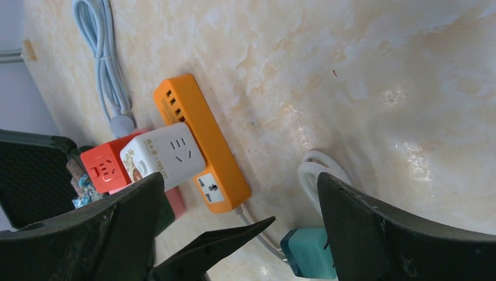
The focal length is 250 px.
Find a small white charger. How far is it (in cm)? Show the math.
Pixel: (162, 150)
Edge pixels: (128, 174), (195, 141)
Span in pixels = √((195 - 128)² + (174 - 141)²) = 75 px
Real span ≈ 7.4 cm
Depth = focal length · real span / span in pixels = 250 · 7.4 / 75 = 24.7 cm
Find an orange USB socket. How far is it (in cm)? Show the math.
Pixel: (178, 96)
Edge pixels: (168, 79), (233, 208)
Span in pixels = √((233 - 168)² + (208 - 79)²) = 144 px
Real span ≈ 15.2 cm
Depth = focal length · real span / span in pixels = 250 · 15.2 / 144 = 26.4 cm
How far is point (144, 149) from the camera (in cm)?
22.6
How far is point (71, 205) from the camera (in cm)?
68.2
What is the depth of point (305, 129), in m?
0.21
